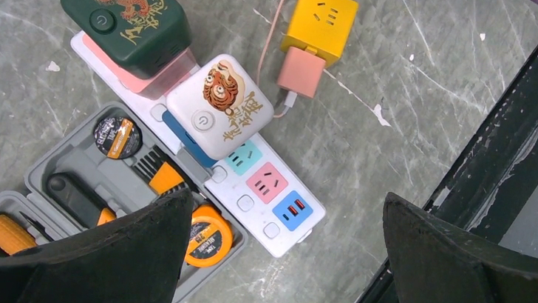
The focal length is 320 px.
<question>To make the orange tape measure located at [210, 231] bump the yellow cube socket by a sideways shove, should the shove go rightward or leftward, as the camera sees it?
1. rightward
2. leftward</question>
<answer>1</answer>
<question>A scan reads the image's pixels row by row starting from the top. Which does it reach first, the yellow cube socket or the orange tape measure?
1. the orange tape measure
2. the yellow cube socket</question>
<answer>2</answer>
<question>In the picture, if the yellow cube socket slid a little to the right, would the sideways gap between the yellow cube socket and the orange tape measure widen?
1. no
2. yes</question>
<answer>2</answer>
